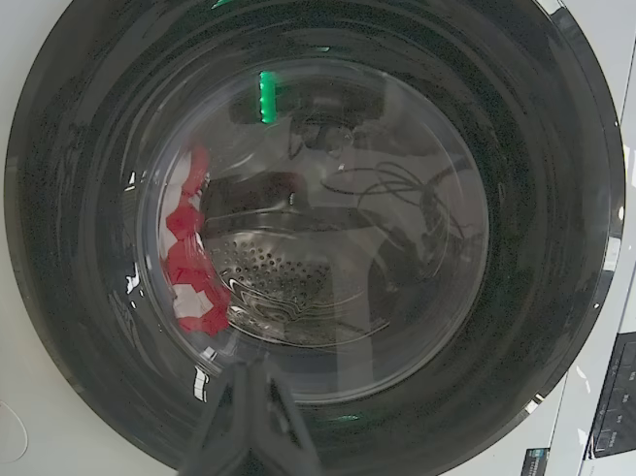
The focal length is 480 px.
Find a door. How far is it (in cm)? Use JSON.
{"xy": [79, 193], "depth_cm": 34.9}
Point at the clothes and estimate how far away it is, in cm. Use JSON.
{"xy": [192, 261], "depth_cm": 44.3}
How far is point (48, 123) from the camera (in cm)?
32.5
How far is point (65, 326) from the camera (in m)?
0.382
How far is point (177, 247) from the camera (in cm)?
43.3
